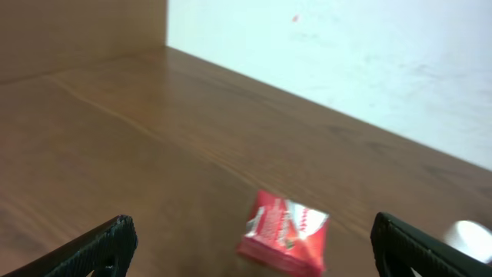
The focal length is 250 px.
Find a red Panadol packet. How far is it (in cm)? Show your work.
Position in the image: (284, 237)
Endpoints: (248, 222), (323, 249)
Apparent size = sqrt((323 - 248)^2 + (249 - 222)^2) = 80 px
Physical size: about 8.0 cm
Distance from the camera = focal length * physical size / apparent size = 250 * 8.0 / 80 = 25.0 cm
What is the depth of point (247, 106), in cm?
52.7
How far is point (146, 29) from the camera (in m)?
0.63
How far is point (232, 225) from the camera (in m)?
0.29
